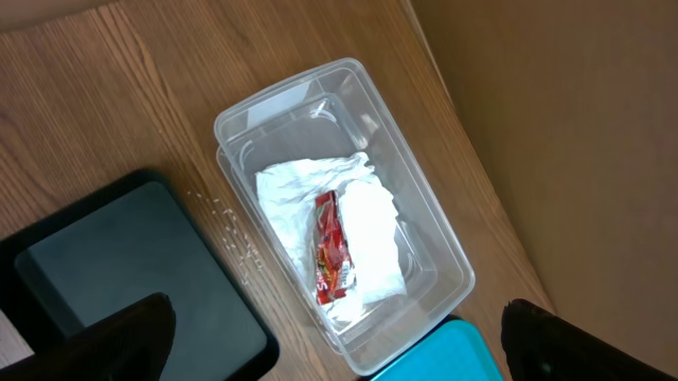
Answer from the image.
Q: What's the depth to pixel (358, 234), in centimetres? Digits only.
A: 44.8
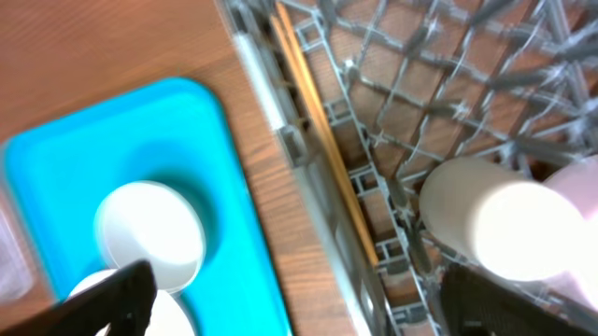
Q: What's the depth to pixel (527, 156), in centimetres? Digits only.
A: 25.3
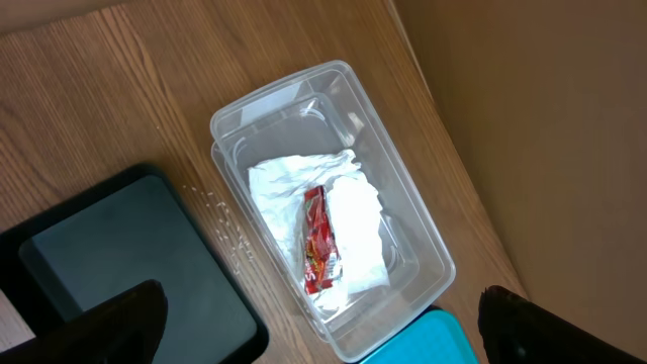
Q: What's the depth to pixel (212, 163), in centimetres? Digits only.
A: 43.5
